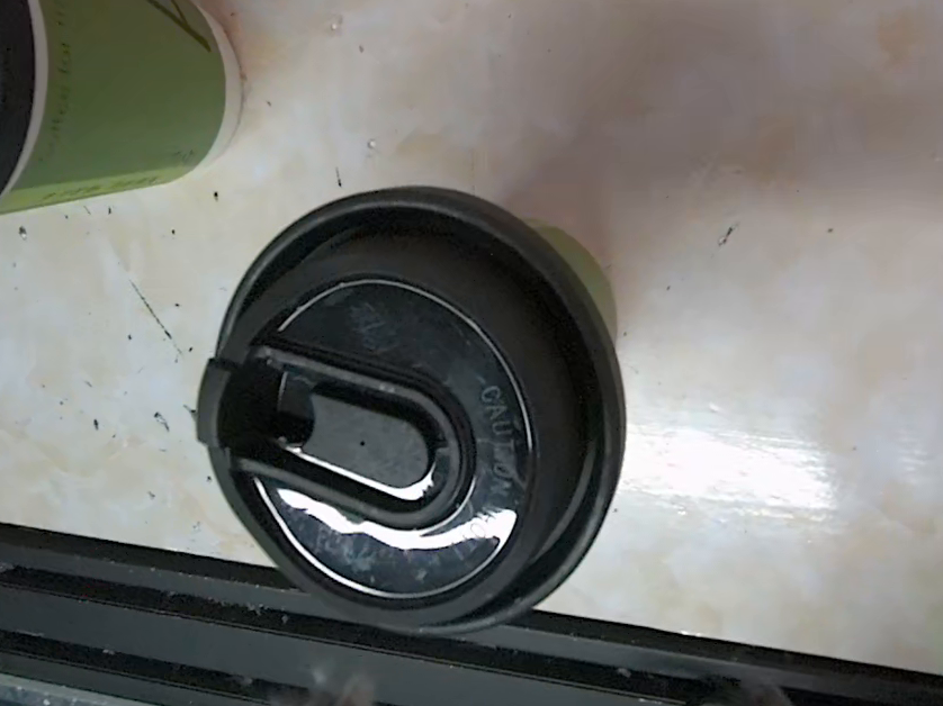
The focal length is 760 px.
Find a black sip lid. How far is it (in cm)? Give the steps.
Location: (410, 409)
Edges: (341, 608), (497, 207)
Size in pixels = √((497 − 341)² + (608 − 207)²) = 430 px
True size ≈ 8.2 cm
Distance from the camera = focal length × true size ÷ size in pixels = 760 × 8.2 ÷ 430 = 14.5 cm
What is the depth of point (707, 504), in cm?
25.7
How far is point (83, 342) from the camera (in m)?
0.302
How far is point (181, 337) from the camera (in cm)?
29.2
